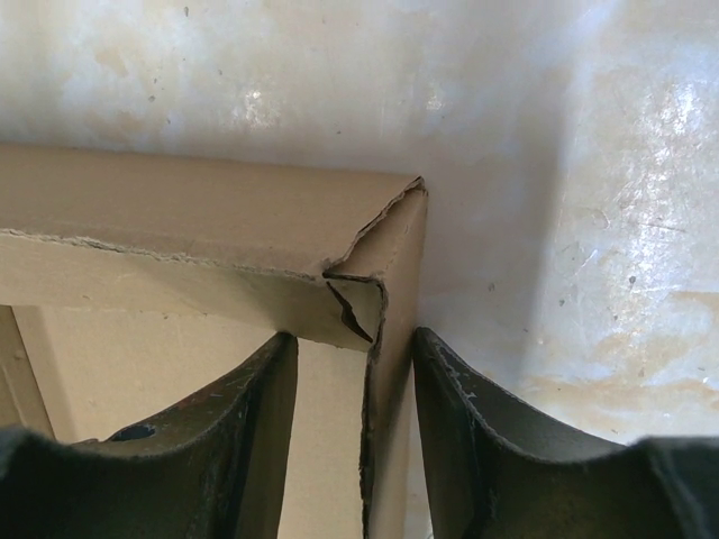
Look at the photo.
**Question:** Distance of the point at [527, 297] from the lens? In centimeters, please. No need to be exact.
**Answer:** 13 centimeters from the camera.

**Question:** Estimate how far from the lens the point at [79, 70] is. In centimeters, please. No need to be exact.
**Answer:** The point at [79, 70] sits about 16 centimeters away.

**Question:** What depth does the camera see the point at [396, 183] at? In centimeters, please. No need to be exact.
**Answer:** 13 centimeters.

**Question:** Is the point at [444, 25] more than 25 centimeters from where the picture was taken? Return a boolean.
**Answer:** false

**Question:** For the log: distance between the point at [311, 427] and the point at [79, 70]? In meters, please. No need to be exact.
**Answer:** I get 0.14 meters.

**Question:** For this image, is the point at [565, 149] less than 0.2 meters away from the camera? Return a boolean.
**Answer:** true

